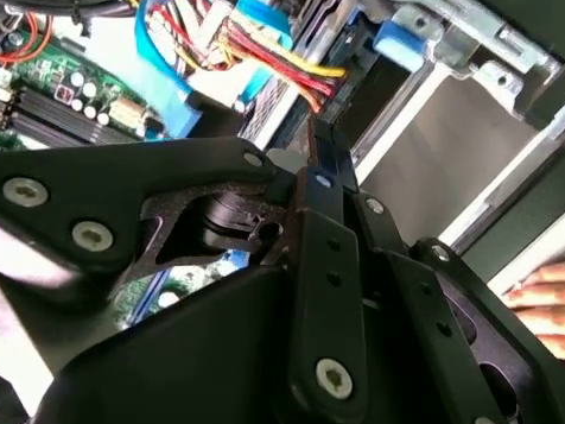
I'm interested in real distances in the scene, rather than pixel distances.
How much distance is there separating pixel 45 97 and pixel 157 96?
0.763 feet

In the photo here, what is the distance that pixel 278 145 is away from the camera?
0.181 metres

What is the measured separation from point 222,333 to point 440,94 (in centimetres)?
24.6

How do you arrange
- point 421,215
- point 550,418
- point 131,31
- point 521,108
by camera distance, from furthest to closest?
1. point 131,31
2. point 421,215
3. point 521,108
4. point 550,418

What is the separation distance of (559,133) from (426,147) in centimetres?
11.4

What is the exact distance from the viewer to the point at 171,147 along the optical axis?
0.101m

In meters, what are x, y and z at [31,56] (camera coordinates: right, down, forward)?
(-0.150, -0.093, 0.274)

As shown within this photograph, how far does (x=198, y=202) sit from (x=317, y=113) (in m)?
0.069

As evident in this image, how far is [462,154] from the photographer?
23.0 centimetres

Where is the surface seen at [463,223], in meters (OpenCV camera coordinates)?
(0.069, 0.004, 0.178)

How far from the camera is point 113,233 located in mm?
74

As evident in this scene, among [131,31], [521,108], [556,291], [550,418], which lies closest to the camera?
[550,418]

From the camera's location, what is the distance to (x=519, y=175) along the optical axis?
0.165 m

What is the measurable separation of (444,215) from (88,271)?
0.618ft

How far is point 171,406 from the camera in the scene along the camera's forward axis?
2.39 inches

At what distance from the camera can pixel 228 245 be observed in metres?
0.111

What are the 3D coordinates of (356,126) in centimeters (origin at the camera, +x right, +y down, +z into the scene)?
(2.7, -3.1, 17.1)

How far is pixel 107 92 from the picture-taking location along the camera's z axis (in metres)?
0.304

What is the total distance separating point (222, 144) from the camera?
0.112 m

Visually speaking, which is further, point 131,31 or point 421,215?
point 131,31

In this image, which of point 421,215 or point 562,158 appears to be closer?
point 562,158

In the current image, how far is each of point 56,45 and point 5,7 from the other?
54 mm
